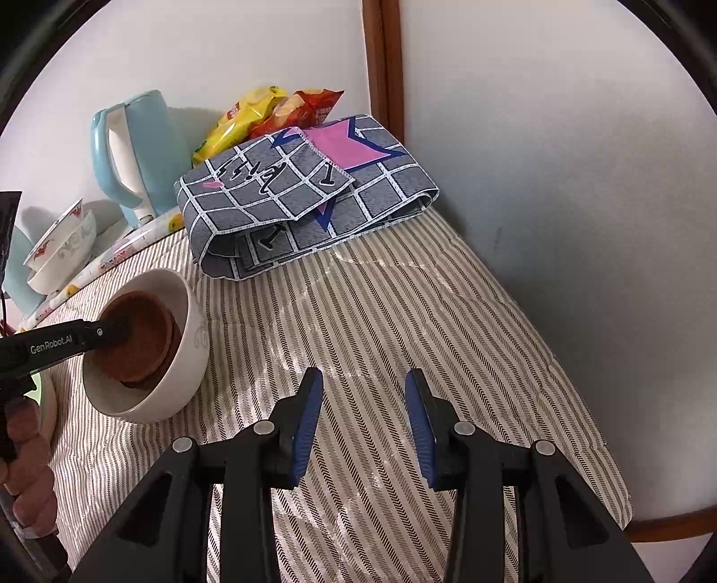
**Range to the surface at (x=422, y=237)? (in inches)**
10.3 inches.

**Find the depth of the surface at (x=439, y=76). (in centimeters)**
29.7 centimeters.

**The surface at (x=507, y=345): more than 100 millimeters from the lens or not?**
Yes.

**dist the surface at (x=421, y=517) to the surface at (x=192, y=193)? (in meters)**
0.340 meters.

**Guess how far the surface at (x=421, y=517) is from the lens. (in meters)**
0.125 meters.

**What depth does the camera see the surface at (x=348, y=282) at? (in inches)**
9.1 inches.

